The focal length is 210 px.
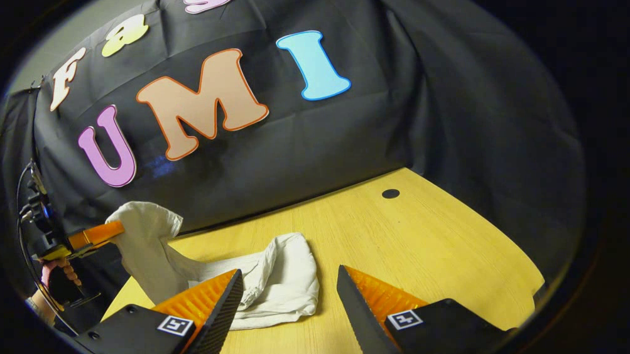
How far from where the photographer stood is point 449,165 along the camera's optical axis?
0.735 meters

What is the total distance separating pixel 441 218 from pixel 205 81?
0.744 m

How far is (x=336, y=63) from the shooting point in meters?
0.528

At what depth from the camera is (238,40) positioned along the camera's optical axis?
0.435 meters

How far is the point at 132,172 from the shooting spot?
45.9cm

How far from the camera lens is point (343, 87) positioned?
556mm

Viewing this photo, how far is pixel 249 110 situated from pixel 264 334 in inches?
24.08

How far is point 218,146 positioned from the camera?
542mm

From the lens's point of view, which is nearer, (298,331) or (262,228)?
(298,331)

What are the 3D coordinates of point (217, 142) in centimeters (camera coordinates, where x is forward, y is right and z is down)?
(53.7, -28.4, -11.9)

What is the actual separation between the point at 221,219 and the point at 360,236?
473 mm

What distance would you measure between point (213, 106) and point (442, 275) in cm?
70.9

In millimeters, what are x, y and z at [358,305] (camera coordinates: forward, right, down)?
(95, 29, 85)

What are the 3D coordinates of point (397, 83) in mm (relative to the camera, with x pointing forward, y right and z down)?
(581, 294, -360)

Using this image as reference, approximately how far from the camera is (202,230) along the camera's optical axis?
67.3cm

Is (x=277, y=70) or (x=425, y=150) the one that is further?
(x=425, y=150)

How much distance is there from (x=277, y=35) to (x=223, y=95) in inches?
10.92

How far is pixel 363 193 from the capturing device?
626 millimetres

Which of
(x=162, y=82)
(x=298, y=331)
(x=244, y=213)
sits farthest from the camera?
(x=244, y=213)

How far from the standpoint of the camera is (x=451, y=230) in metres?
0.358

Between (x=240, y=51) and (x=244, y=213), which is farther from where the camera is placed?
(x=244, y=213)

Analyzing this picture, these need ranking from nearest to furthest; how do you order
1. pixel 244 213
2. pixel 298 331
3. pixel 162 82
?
pixel 298 331
pixel 162 82
pixel 244 213

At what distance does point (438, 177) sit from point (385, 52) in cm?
59.0
